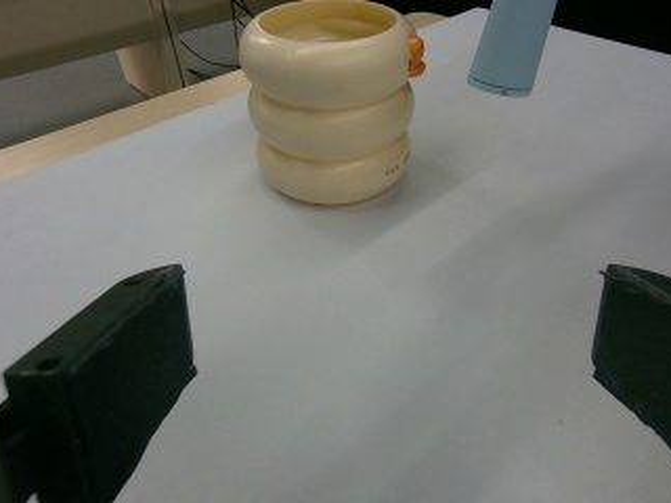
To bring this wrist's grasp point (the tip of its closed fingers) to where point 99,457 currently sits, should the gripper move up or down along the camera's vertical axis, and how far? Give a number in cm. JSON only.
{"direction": "down", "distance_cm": 2.2}

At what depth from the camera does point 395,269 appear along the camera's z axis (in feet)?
0.835

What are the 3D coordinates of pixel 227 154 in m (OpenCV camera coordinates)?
(-0.080, -0.073, 0.343)

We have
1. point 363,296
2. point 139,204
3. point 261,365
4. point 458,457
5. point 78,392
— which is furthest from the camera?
point 139,204

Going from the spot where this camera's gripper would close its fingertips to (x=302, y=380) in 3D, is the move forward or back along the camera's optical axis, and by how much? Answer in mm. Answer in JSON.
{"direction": "forward", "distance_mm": 95}

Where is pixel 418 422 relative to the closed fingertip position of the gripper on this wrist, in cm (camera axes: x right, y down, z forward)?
(2.0, 6.5, 7.8)

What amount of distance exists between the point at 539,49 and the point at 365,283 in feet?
0.463

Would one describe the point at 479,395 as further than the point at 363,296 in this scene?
No

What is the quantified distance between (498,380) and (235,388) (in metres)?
0.118

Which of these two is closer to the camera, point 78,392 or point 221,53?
point 78,392

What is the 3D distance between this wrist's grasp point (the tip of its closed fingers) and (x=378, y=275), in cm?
13.9

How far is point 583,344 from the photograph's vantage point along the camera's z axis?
214mm

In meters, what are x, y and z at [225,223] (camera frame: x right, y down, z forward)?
(-0.068, -0.018, 0.287)

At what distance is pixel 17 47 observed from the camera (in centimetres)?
133.5

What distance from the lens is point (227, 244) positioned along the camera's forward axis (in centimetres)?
27.3

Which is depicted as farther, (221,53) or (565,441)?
(221,53)

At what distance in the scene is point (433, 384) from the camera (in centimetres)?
20.3

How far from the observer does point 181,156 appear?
1.128 feet

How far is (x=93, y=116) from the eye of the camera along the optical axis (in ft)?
5.589

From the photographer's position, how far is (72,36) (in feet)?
4.597

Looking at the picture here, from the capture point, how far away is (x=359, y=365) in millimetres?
212

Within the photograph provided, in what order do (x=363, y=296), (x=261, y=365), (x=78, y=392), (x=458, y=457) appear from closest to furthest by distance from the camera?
(x=78, y=392), (x=458, y=457), (x=261, y=365), (x=363, y=296)

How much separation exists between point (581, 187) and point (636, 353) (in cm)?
25.4

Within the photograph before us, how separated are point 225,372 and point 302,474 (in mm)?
60

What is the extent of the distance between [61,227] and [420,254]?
221 millimetres

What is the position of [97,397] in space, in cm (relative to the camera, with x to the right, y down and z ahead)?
(-3.4, 2.1, 6.6)

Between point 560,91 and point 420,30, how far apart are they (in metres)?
0.190
